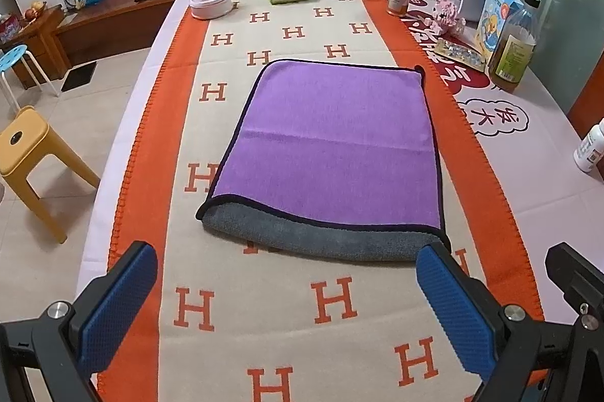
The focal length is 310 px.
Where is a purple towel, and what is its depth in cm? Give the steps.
Location: (332, 145)
Edges: (226, 151), (439, 168)
Apparent size = sqrt((439 - 226)**2 + (168 - 151)**2) = 214 px
Physical size ~ 29.3 cm
Distance = focal length * physical size / apparent size = 310 * 29.3 / 214 = 42.4 cm
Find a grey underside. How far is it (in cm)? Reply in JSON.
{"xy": [241, 221], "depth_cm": 34.0}
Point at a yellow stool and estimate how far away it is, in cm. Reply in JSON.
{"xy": [26, 141], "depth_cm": 90.4}
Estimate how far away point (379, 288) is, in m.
0.30
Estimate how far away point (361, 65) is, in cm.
53.0
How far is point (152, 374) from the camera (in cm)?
24.9
